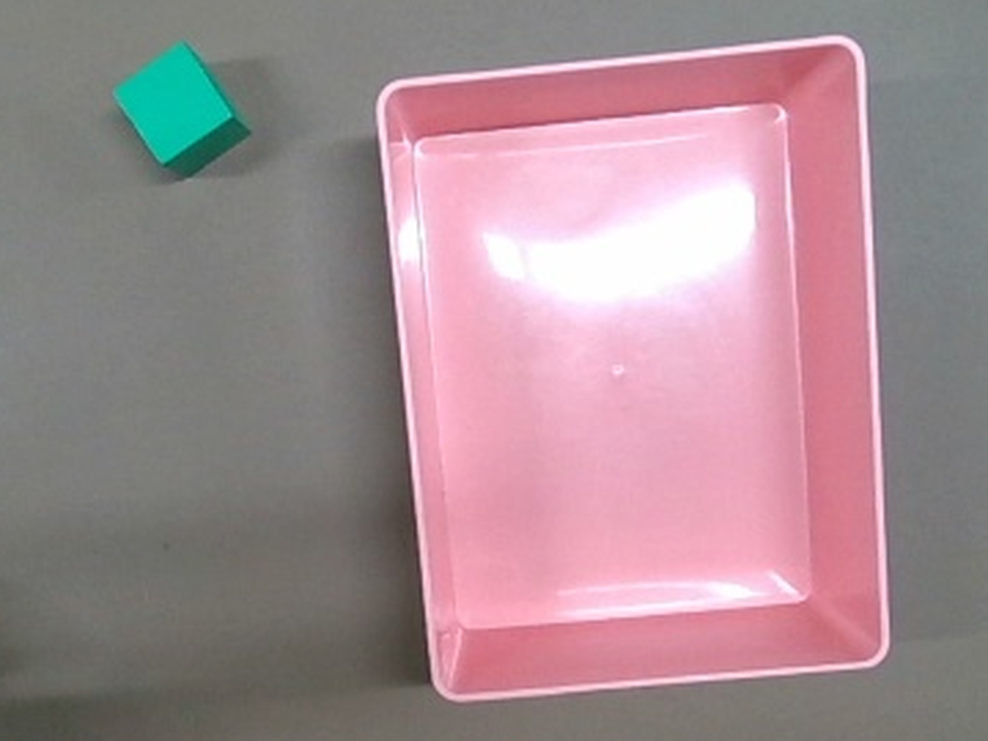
To get to the green cube at pixel column 174, row 100, does the pink plastic tray at pixel column 629, row 242 need to travel up or down in the frame?
(a) up (b) down
=> (a) up
Moving the green cube at pixel column 174, row 100 horizontally to reach the pink plastic tray at pixel column 629, row 242: right or left?
(a) left (b) right
=> (b) right
Looking at the gripper camera image, is the green cube at pixel column 174, row 100 narrower than 10 centimeters?
(a) Yes (b) No
=> (a) Yes
